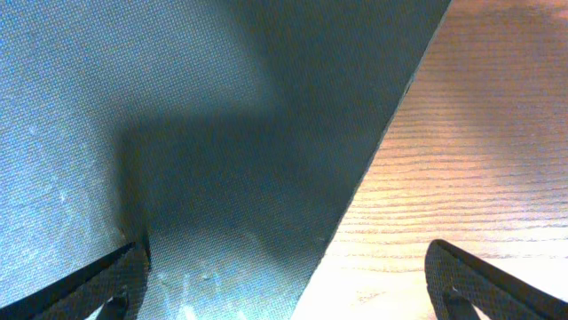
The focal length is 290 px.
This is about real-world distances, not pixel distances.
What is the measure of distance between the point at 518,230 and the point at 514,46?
0.408ft

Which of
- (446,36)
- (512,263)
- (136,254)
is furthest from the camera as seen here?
(512,263)

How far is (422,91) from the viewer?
0.598ft

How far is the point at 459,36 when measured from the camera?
18.1cm

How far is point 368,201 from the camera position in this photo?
187mm

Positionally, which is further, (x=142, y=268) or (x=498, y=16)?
(x=498, y=16)

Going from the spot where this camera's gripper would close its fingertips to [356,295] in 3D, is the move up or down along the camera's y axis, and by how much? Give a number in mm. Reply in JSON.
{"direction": "down", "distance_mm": 57}

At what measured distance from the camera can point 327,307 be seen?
7.54 inches

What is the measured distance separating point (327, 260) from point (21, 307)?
15.9 cm

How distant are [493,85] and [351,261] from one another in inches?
5.84

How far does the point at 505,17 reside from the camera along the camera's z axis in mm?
182

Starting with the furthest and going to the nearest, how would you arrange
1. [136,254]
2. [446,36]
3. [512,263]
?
[512,263] → [446,36] → [136,254]

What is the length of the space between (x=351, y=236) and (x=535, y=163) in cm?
13.7

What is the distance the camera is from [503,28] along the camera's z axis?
0.183m

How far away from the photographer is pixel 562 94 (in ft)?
0.627

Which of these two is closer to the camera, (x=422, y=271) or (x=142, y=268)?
(x=142, y=268)

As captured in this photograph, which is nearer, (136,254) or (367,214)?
(136,254)

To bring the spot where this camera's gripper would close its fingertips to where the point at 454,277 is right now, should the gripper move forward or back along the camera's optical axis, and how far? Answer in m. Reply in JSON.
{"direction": "back", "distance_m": 0.017}

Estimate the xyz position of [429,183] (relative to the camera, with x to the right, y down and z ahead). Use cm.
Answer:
(9.8, 1.6, 18.9)

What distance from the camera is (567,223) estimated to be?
202 mm

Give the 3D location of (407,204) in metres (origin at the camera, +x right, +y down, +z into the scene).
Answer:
(0.084, 0.031, 0.190)

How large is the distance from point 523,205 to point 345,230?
0.127 meters

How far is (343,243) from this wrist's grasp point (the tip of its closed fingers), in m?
0.104

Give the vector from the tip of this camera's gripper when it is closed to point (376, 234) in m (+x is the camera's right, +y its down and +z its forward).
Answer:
(0.063, 0.015, 0.095)

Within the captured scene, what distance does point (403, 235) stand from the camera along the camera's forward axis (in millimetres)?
191

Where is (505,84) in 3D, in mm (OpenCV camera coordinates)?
(147, -48, 187)

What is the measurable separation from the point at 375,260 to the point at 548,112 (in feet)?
0.503
